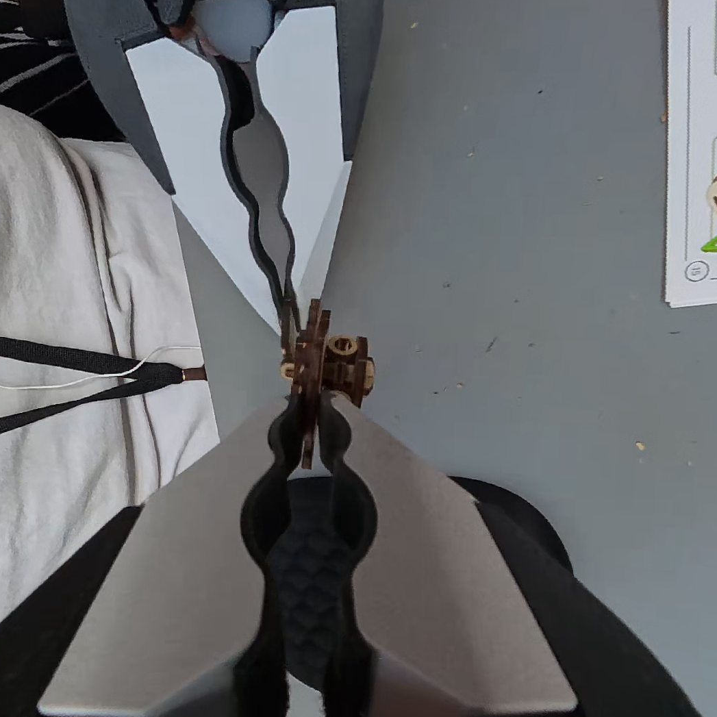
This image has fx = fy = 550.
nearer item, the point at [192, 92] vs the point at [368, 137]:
point at [192, 92]
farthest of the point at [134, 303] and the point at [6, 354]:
point at [134, 303]
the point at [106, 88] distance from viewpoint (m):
0.178
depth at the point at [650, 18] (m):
0.204
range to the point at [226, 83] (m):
0.180
